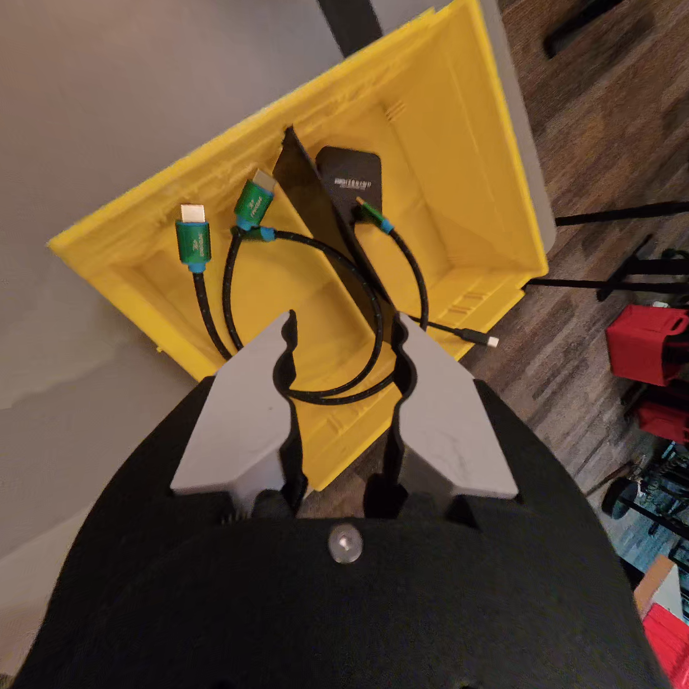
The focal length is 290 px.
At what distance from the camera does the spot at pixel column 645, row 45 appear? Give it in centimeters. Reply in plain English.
From the lens, the spot at pixel column 645, row 45 is about 140.6 centimeters away.

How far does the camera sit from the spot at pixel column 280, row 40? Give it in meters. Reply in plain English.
The camera sees the spot at pixel column 280, row 40 at a depth of 0.229 meters.

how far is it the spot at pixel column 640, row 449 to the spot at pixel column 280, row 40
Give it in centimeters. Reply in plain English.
The distance from the spot at pixel column 640, row 449 to the spot at pixel column 280, row 40 is 378.2 centimeters.

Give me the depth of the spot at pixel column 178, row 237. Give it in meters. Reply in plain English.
Looking through the camera, the spot at pixel column 178, row 237 is about 0.178 meters away.

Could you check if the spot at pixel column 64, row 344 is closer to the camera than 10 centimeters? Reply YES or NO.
NO

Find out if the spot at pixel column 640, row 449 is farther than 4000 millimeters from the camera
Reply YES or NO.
NO

